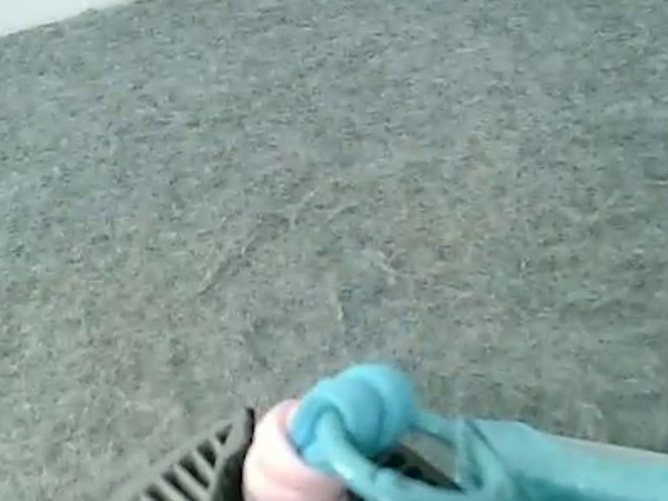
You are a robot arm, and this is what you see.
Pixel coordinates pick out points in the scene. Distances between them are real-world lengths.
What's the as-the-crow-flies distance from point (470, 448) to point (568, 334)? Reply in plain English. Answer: roughly 15.9 cm
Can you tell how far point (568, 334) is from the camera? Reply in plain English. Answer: The camera is 24.3 cm from point (568, 334).
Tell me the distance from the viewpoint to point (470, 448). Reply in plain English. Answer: 9.6 cm.
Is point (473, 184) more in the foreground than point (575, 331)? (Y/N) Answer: N.
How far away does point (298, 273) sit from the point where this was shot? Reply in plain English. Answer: Estimated at 27.2 cm.
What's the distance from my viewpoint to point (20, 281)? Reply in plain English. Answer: Depth: 28.2 cm.
